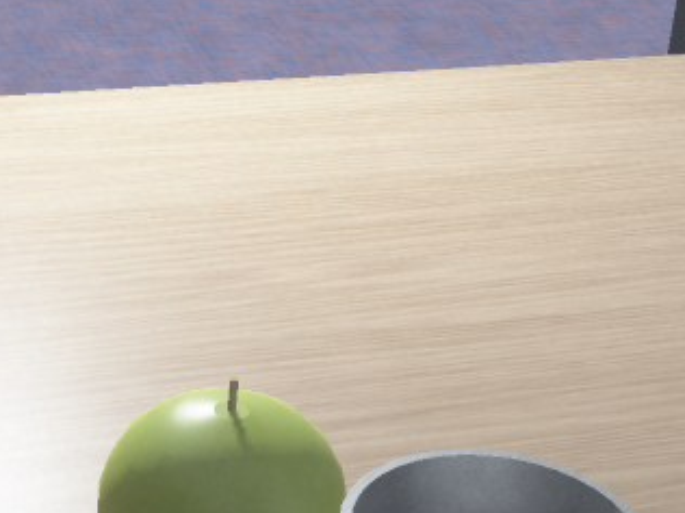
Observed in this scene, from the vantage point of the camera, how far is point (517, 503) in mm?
693

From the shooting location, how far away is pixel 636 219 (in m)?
1.02

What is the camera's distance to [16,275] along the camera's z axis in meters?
0.92

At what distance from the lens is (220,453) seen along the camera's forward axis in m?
0.71
